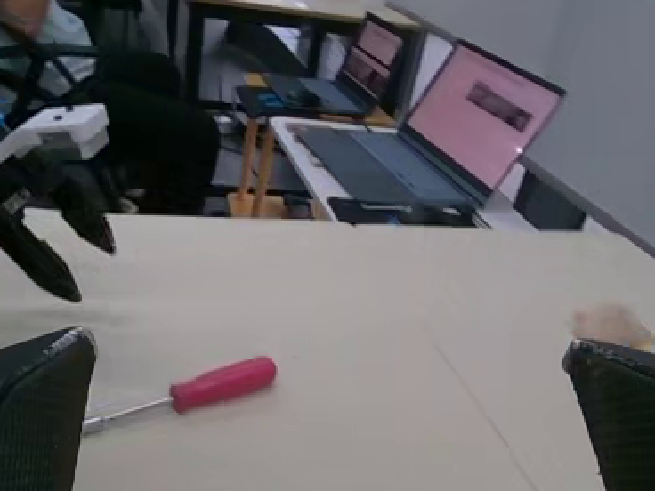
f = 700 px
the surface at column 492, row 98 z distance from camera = 1.34m
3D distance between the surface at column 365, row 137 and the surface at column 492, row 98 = 0.26m
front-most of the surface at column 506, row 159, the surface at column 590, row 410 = The surface at column 590, row 410
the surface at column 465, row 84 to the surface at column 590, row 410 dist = 1.38m
